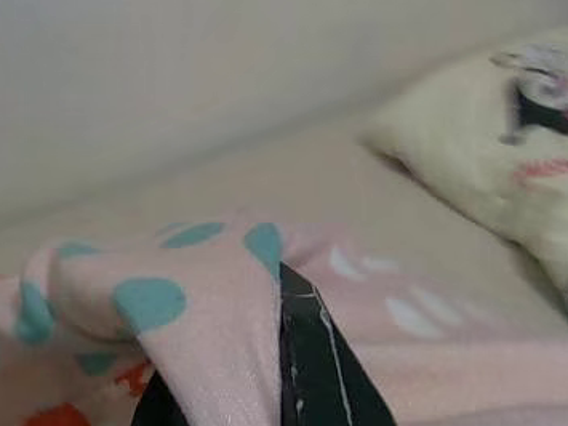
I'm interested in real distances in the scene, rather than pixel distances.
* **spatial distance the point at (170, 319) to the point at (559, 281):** 75.2 cm
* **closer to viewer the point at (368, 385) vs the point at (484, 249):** the point at (368, 385)
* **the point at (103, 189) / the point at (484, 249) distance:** 47.7 cm
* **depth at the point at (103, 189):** 84.0 cm
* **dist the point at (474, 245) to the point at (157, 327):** 78.4 cm
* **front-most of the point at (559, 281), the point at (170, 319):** the point at (170, 319)
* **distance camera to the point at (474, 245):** 82.3 cm
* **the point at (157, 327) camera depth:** 7.6 cm
